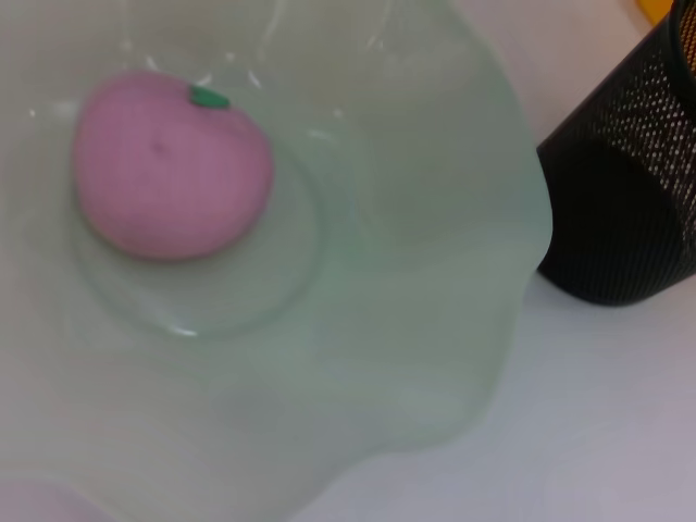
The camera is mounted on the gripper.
Give the 3D distance separating the spot at column 171, row 154 and the spot at column 150, row 157. Report lengths in centimetres. Use a full sentence.
A string stretched from the spot at column 171, row 154 to the spot at column 150, row 157 would measure 0.6 centimetres.
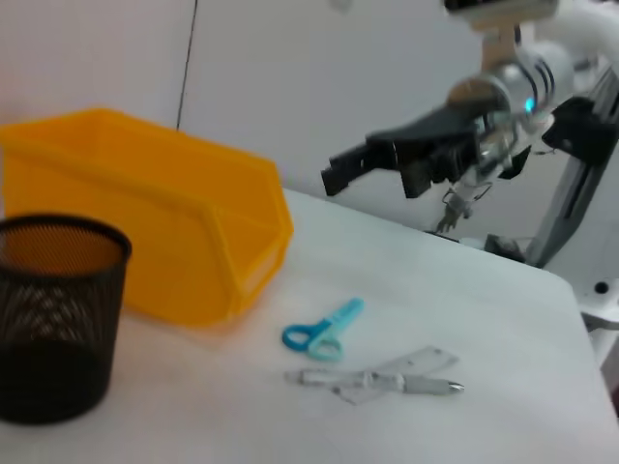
Give the 3D distance separating the spot at column 194, row 201 and the spot at column 591, row 160. Report lengths in centimetres. Use a full sentence.
A string stretched from the spot at column 194, row 201 to the spot at column 591, row 160 would measure 186.5 centimetres.
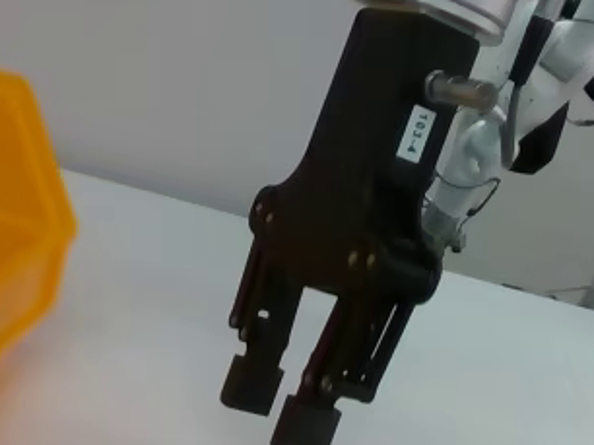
Give the 3D distance separating the spot at column 330, row 181 and the spot at column 571, row 261. Report lengths in centimetres. Use a full sentence.
A string stretched from the spot at column 330, row 181 to the spot at column 571, row 261 would measure 230.4 centimetres.
